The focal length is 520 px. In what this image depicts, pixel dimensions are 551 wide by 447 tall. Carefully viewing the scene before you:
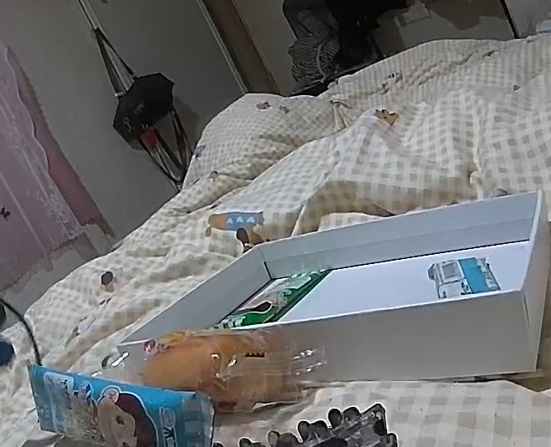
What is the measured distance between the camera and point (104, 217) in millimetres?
2047

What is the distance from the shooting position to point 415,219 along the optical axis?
1.325 ft

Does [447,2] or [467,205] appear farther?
[447,2]

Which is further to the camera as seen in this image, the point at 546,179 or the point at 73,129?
the point at 73,129

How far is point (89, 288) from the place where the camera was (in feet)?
2.262

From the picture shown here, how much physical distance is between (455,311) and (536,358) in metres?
0.044

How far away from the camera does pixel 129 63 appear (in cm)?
229.1

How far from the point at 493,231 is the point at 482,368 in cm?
19.0

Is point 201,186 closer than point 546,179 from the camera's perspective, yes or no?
No

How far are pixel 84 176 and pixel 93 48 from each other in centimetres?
62.1

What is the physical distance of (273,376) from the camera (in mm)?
226

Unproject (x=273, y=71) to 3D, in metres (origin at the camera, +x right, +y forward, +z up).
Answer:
(-0.011, 3.145, 0.959)

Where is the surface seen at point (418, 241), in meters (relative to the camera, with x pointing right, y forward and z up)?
(0.115, 0.407, -0.012)

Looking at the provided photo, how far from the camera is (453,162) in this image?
1.521 ft

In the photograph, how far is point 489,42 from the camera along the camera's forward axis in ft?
3.926

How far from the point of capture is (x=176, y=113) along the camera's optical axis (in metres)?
2.341

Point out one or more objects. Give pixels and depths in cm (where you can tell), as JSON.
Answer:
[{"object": "blue cartoon snack packet", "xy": [124, 412], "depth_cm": 19.0}, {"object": "white shallow box", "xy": [517, 286]}]

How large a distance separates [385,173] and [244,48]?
275.2cm
